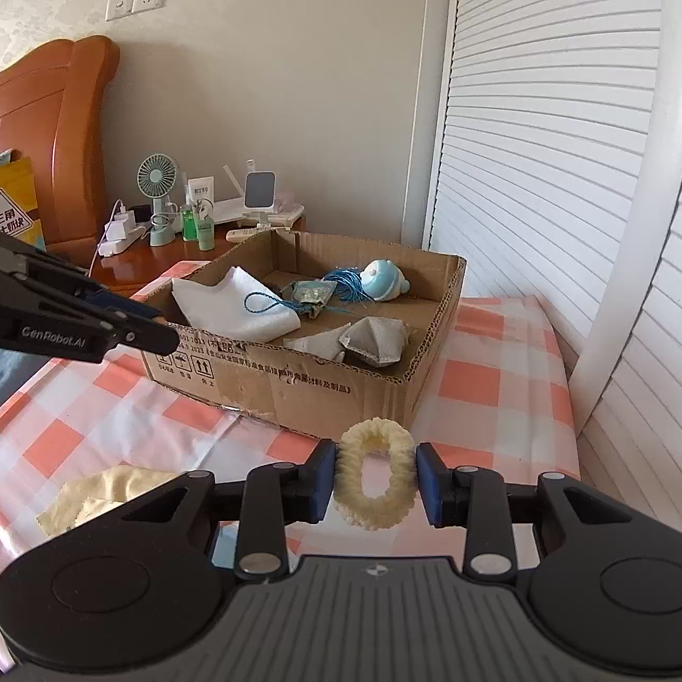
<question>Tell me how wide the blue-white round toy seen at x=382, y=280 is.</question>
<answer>Approximately 4.7 centimeters.</answer>
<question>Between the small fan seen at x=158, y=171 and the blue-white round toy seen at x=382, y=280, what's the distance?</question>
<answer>Approximately 65.1 centimeters.</answer>
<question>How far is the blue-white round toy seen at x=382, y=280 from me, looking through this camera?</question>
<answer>Approximately 42.9 centimeters.</answer>
